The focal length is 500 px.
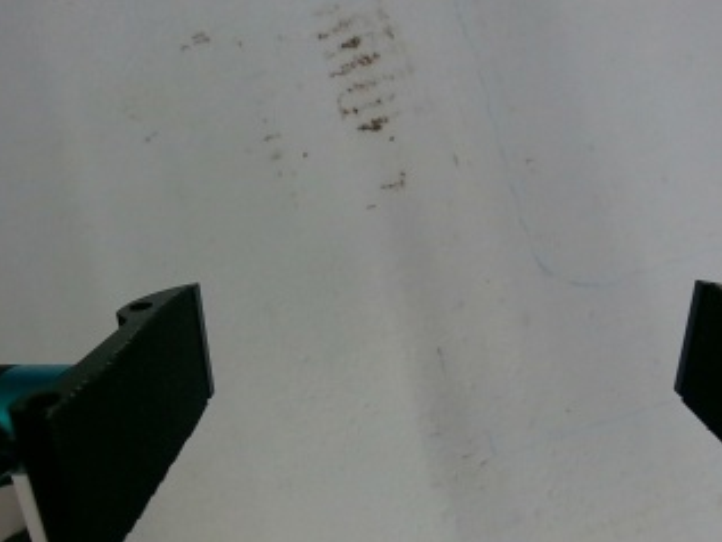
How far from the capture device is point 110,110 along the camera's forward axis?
27.0 cm

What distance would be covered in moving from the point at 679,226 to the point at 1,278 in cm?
36.5

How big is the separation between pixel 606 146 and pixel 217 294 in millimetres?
224

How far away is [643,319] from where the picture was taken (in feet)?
0.850

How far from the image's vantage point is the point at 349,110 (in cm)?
26.5

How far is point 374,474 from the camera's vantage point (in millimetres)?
264

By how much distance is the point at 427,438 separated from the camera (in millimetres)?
263

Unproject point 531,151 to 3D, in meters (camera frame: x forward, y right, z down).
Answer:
(0.261, 0.092, -0.064)

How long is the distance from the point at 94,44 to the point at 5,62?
0.048 m

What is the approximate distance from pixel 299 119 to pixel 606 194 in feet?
0.558

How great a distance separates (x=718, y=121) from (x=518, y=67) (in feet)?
0.374

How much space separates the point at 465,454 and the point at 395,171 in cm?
15.6

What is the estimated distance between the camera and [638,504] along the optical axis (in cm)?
25.9

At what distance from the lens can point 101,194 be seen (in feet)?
0.886

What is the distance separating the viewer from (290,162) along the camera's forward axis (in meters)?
0.266

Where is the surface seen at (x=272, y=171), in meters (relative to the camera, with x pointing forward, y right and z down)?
(0.267, -0.047, -0.053)

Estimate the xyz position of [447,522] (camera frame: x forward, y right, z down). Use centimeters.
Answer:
(26.3, 4.7, 13.5)

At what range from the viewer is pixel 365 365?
10.42 inches
